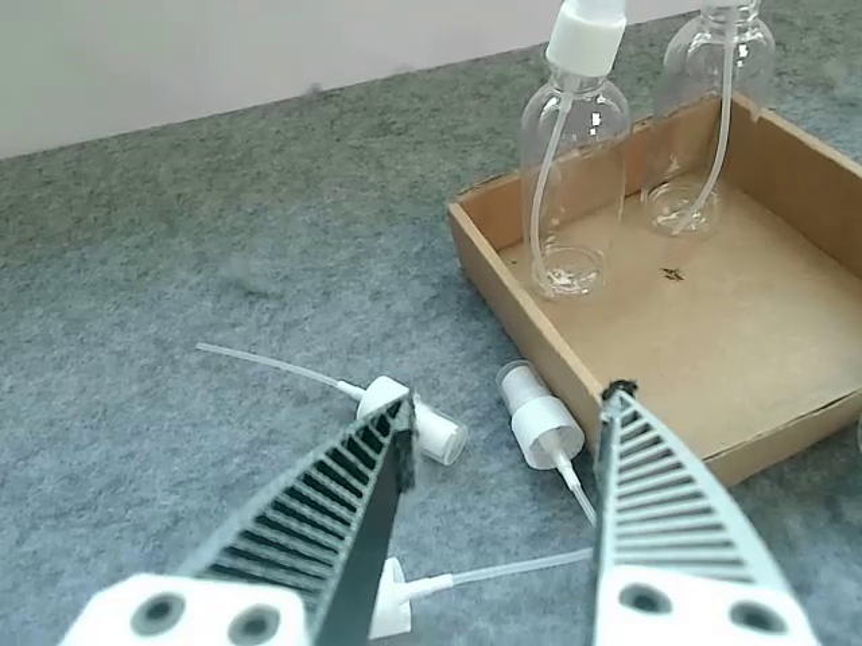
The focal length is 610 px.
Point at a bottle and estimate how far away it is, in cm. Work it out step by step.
Position in the image: (575, 124)
Edge pixels: (520, 149), (621, 149)
Apparent size = 621 - 520 = 101 px
Actual size: about 3.8 cm
Depth = focal length * actual size / apparent size = 610 * 3.8 / 101 = 23.0 cm
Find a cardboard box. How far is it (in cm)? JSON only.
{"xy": [741, 350], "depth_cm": 25.0}
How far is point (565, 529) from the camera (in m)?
0.22
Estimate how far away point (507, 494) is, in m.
0.23
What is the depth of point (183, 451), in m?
0.26
